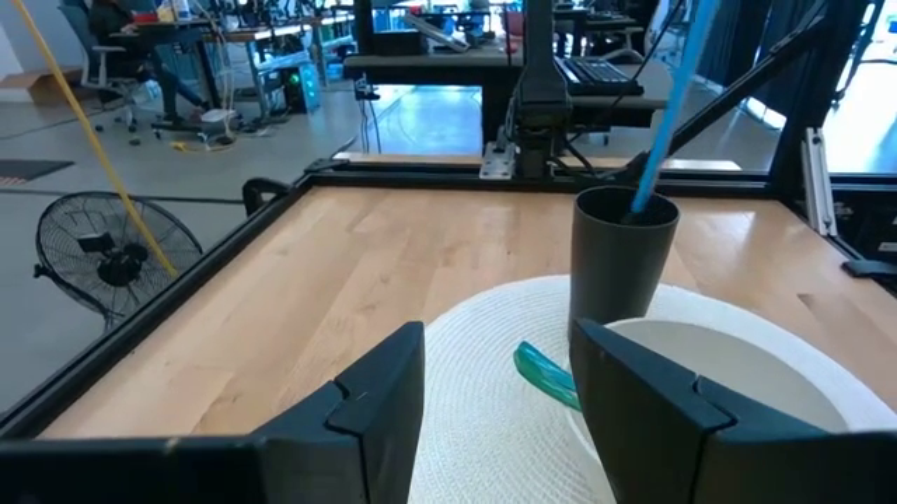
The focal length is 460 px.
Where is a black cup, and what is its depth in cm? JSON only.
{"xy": [621, 238], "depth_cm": 31.7}
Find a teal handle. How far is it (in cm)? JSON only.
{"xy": [540, 371], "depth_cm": 25.1}
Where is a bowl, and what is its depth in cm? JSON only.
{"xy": [702, 349], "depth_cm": 31.2}
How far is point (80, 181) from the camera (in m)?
3.24
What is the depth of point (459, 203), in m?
0.68
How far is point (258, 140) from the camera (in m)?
3.99
